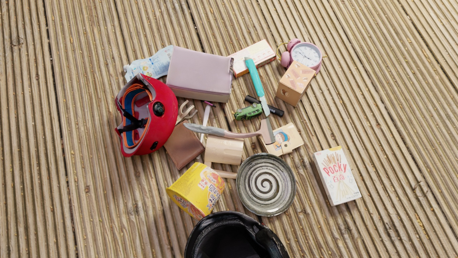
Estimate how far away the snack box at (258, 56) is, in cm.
109.8
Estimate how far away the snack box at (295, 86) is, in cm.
102.4
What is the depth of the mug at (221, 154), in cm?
94.8
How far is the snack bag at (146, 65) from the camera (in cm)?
107.6
